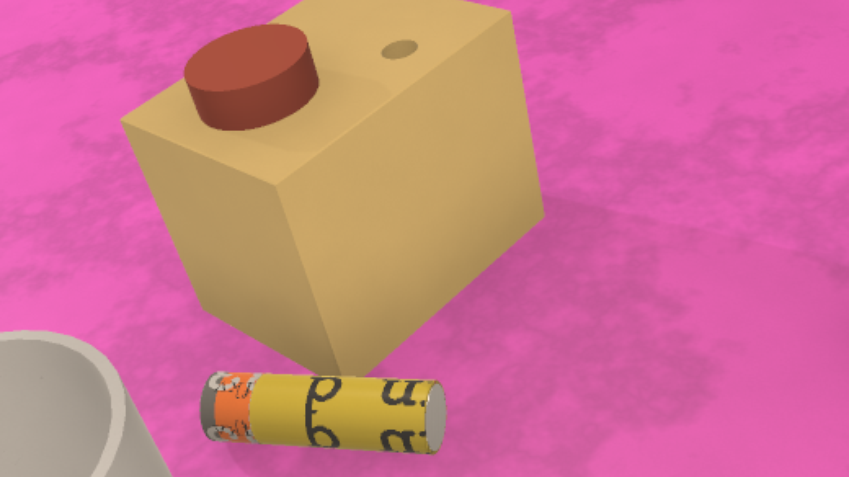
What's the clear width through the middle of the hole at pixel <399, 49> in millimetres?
11 millimeters
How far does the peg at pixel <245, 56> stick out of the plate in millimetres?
13 millimeters
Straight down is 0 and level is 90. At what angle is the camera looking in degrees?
53 degrees
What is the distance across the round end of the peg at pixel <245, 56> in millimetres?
38 millimeters
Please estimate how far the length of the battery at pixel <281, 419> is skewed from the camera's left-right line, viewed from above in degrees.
14 degrees
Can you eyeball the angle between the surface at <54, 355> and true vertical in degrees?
0 degrees
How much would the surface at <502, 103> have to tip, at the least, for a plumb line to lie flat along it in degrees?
0 degrees
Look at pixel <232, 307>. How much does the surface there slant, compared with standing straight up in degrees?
0 degrees
